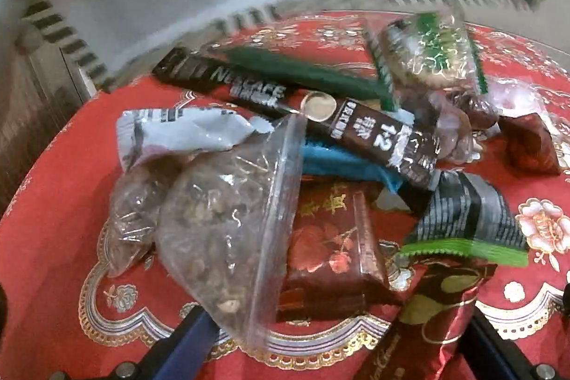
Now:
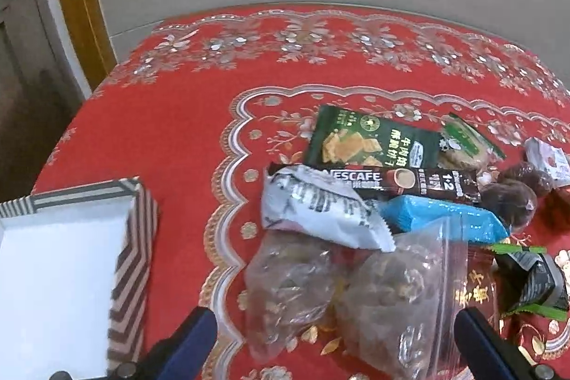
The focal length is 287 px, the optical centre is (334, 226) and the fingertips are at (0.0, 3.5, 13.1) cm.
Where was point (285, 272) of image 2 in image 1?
[124, 193]
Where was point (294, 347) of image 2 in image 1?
[147, 268]
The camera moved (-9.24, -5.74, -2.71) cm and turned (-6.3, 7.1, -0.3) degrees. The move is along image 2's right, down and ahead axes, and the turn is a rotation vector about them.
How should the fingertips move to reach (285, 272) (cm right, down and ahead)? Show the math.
In image 1: (124, 193)
Lens distortion: too large to triangulate
Estimated depth ≈ 13.6 cm
Right of the camera = (x - centre x) · depth / focal length = (285 - 334) · 13.6 / 287 = -2.3 cm
Down from the camera = (y - centre y) · depth / focal length = (272 - 226) · 13.6 / 287 = 2.2 cm
From the fingertips = (right, down, depth) - fingertips = (-2.3, 2.2, 13.6) - (0.0, 3.5, 13.1) = (-2.3, -1.3, 0.5) cm
Between the fingers? maybe
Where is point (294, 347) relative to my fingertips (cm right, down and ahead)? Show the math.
In image 1: (147, 268)
Lens distortion: too large to triangulate
Estimated depth ≈ 14.4 cm
Right of the camera ≈ -2.1 cm
Down from the camera ≈ 6.5 cm
From the fingertips = (right, down, depth) - fingertips = (-2.1, 6.5, 14.4) - (0.0, 3.5, 13.1) = (-2.1, 3.0, 1.3) cm
Between the fingers? no
